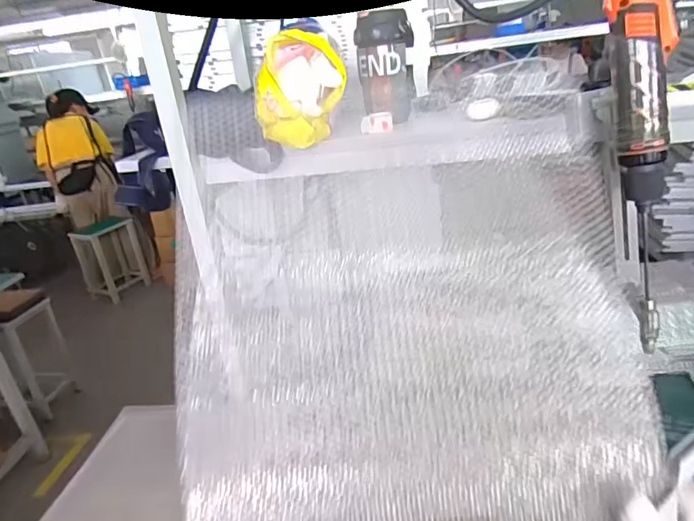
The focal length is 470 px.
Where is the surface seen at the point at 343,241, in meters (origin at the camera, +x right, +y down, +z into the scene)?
(-0.007, -0.036, 0.886)

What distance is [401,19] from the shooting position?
66.8 centimetres

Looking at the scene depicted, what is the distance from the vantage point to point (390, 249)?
0.86 m

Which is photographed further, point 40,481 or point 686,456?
point 40,481

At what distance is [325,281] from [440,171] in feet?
1.02

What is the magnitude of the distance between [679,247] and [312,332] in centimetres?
85.0

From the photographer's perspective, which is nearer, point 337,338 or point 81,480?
point 81,480

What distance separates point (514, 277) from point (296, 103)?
45.9cm

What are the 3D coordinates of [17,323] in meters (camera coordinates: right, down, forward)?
(-1.302, 0.249, 1.846)

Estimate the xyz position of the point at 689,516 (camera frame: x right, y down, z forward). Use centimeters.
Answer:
(19.0, 14.2, 26.0)

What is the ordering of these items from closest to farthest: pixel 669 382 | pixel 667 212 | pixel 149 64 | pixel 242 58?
pixel 149 64 → pixel 669 382 → pixel 242 58 → pixel 667 212

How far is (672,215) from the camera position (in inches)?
41.01

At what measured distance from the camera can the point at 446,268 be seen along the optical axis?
0.84 metres

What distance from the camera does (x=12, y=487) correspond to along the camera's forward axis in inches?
63.01

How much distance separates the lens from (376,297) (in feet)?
2.80

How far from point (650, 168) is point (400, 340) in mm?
536

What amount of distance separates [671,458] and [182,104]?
642 mm

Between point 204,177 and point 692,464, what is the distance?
2.066ft

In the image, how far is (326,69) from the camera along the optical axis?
61.6 cm

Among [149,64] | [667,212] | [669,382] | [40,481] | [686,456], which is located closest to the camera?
[686,456]

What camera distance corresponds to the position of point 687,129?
673mm

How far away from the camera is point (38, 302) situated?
6.307ft

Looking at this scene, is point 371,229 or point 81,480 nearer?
point 81,480
